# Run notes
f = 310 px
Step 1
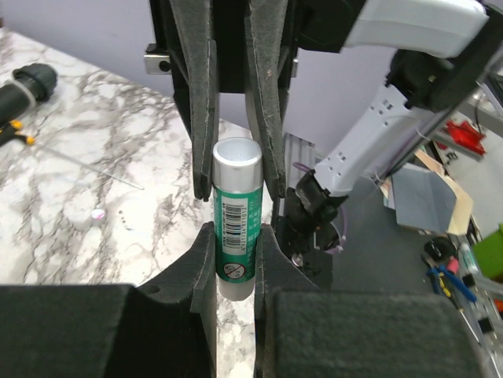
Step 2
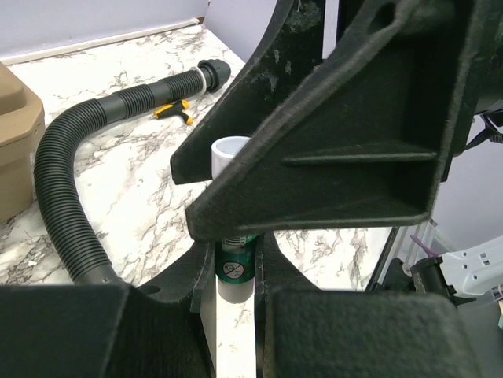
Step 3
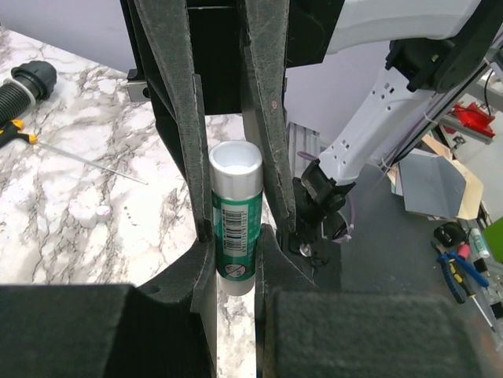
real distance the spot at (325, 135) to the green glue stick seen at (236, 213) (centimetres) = 80.7
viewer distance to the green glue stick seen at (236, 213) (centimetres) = 11.1
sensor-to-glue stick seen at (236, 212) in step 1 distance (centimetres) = 11.4
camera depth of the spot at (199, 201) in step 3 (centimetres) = 10.0
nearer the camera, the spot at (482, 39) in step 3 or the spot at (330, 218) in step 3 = spot at (482, 39) in step 3
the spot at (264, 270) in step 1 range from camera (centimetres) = 9.0
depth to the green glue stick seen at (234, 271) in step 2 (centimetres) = 12.9
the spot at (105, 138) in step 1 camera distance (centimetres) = 61.5
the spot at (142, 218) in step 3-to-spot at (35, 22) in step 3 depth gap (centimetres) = 19.8
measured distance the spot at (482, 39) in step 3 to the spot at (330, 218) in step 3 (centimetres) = 40.8
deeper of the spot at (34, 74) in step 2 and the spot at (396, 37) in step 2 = spot at (34, 74) in step 2
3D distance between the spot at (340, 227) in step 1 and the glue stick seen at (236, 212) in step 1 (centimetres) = 63.6
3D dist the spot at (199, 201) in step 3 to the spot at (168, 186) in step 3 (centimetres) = 50.7
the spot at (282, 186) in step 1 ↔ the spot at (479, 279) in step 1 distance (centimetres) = 88.4
